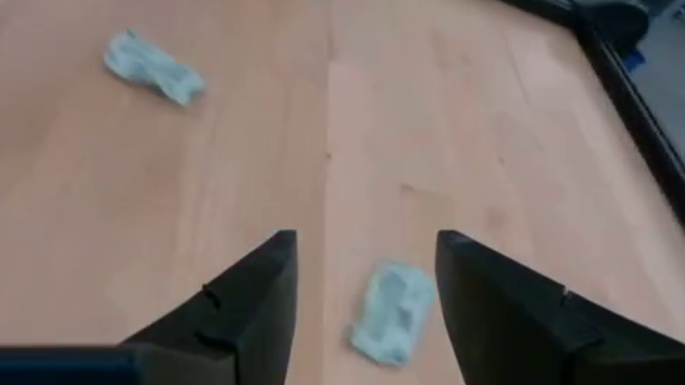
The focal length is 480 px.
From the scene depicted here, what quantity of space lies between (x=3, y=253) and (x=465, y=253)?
0.176 m

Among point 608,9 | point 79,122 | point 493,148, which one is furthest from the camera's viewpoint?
point 608,9

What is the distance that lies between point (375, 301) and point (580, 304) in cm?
16.7

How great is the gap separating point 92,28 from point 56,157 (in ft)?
0.314

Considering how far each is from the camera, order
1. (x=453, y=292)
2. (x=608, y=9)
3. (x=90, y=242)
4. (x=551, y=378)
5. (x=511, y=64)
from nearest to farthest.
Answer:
1. (x=551, y=378)
2. (x=453, y=292)
3. (x=90, y=242)
4. (x=511, y=64)
5. (x=608, y=9)

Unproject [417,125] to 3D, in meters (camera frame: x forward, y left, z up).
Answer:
(0.330, -0.051, 0.046)

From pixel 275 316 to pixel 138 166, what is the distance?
17.1cm

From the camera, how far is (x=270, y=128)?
10.75 inches

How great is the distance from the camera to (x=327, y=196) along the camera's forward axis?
0.260 metres

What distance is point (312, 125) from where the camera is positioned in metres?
0.289

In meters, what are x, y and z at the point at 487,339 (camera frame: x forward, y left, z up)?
(0.083, -0.024, -0.025)

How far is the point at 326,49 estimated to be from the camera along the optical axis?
340mm

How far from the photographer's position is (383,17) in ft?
1.314

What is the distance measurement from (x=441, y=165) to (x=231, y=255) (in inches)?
6.22

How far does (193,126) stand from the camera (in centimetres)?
25.1

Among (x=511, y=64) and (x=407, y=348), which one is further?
(x=511, y=64)

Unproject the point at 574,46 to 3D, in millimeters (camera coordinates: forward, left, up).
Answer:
(526, -254, 160)

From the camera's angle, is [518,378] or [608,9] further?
[608,9]

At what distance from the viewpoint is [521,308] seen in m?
0.072

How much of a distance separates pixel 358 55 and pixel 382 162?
102mm

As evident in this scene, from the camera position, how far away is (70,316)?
176mm

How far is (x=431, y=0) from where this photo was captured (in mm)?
456

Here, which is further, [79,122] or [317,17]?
[317,17]
